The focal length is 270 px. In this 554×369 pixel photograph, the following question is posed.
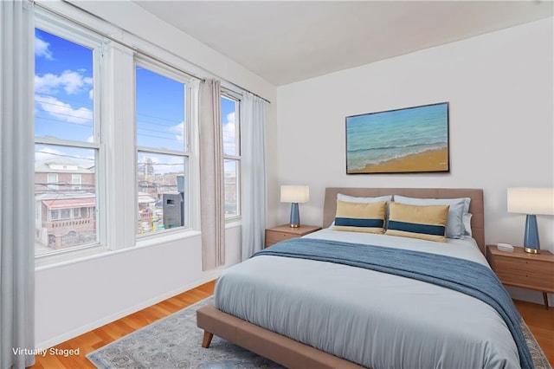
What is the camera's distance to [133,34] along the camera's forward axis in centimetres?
248

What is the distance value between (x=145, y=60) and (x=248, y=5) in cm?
114

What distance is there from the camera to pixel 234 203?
3873 millimetres

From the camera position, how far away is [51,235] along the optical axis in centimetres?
209

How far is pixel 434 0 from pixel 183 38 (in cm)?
246

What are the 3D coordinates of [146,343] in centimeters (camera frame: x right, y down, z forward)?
(-96, 117, 199)

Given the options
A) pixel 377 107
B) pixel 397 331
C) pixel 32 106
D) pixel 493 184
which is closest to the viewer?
pixel 397 331

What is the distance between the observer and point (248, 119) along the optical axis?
12.4ft

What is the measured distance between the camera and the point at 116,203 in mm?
2373

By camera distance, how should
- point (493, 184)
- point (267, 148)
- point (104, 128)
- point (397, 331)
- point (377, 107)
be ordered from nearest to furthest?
1. point (397, 331)
2. point (104, 128)
3. point (493, 184)
4. point (377, 107)
5. point (267, 148)

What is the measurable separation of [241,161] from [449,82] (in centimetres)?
274

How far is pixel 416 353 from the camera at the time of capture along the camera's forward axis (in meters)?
1.23

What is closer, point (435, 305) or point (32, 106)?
point (435, 305)

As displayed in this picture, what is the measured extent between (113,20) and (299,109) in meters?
2.62

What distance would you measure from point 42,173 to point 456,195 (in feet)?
12.9

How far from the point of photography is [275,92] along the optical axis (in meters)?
4.47

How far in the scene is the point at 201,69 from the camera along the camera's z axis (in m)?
3.16

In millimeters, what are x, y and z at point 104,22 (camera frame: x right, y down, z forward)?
(-1452, -1364, 2268)

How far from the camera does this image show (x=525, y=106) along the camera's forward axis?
2.75 m

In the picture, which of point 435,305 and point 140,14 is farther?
point 140,14

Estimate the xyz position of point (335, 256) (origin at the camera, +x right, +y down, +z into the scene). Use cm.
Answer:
(43, 54, 200)

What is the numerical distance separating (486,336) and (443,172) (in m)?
2.42

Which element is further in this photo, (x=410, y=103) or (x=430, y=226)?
(x=410, y=103)
